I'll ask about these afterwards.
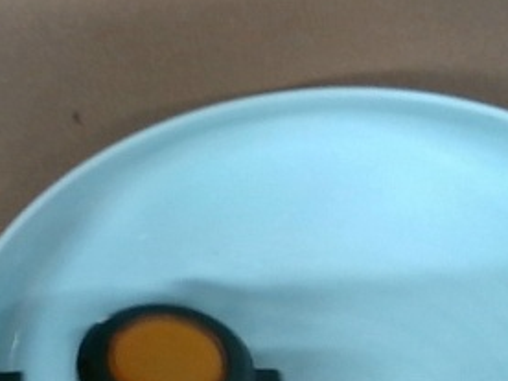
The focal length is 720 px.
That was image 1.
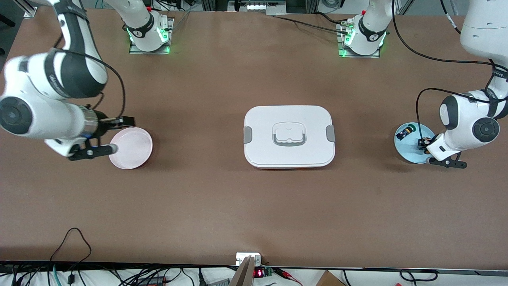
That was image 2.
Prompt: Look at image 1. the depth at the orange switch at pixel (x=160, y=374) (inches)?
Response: 5.5 inches

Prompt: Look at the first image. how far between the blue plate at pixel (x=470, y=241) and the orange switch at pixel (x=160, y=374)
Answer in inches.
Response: 2.7 inches

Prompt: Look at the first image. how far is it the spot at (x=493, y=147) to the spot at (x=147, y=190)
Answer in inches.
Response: 2.7 inches

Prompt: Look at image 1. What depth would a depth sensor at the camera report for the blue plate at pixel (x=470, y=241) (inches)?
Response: 5.9 inches

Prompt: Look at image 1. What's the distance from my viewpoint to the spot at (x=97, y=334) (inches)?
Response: 5.8 inches

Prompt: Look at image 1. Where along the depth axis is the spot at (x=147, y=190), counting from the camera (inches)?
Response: 5.8 inches

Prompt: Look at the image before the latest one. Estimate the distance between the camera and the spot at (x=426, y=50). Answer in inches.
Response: 5.5 inches

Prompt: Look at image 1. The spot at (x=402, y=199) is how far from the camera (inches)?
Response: 5.8 inches

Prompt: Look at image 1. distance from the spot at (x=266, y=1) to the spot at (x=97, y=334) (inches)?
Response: 3.0 inches

